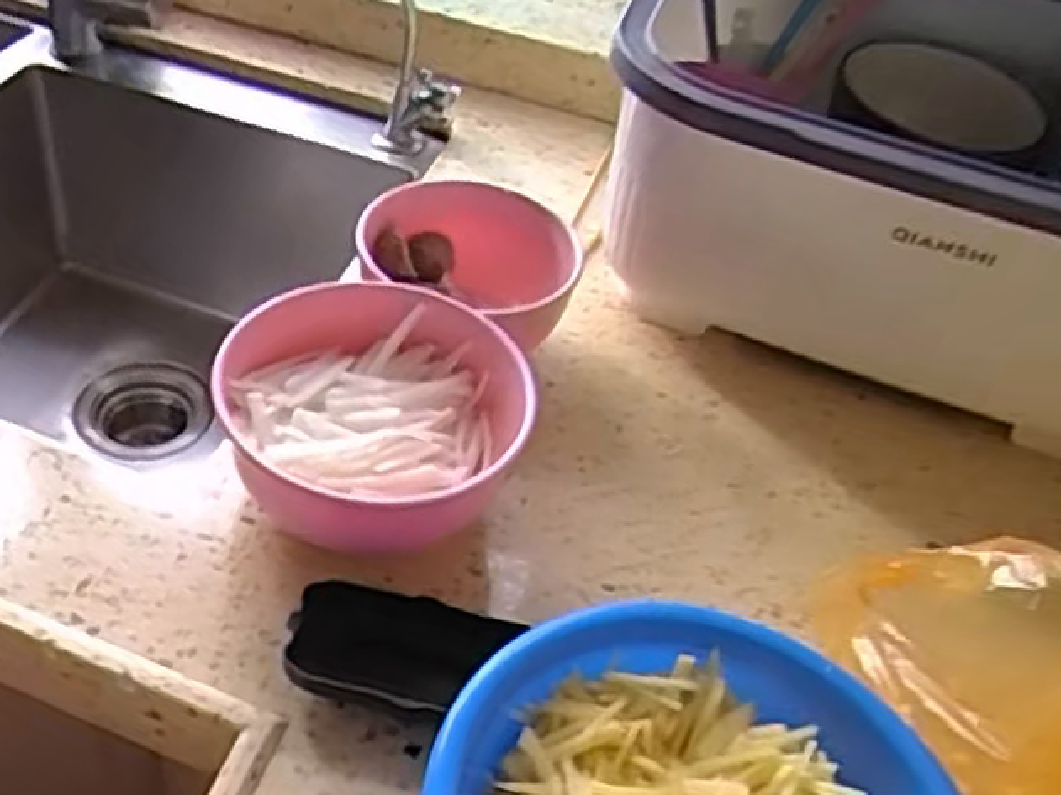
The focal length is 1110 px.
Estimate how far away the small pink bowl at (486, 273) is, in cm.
65.9
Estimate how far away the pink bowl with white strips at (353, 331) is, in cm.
55.6
